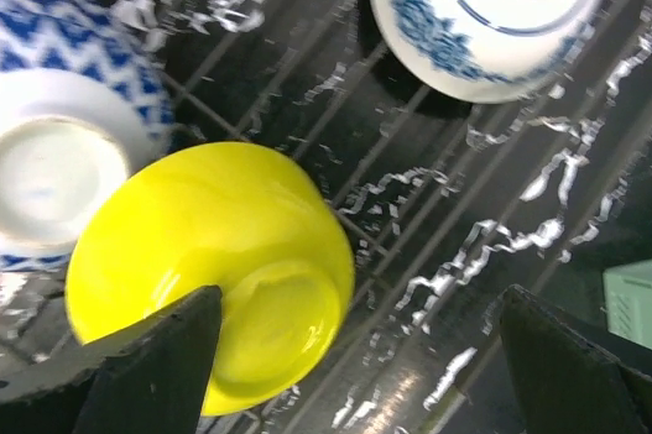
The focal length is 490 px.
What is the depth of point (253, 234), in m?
0.16
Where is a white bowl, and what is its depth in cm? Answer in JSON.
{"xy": [484, 12], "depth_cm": 20.8}
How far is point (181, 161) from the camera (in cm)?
16.2
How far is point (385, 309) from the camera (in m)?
0.28
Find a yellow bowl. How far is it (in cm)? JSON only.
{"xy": [228, 217], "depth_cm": 15.4}
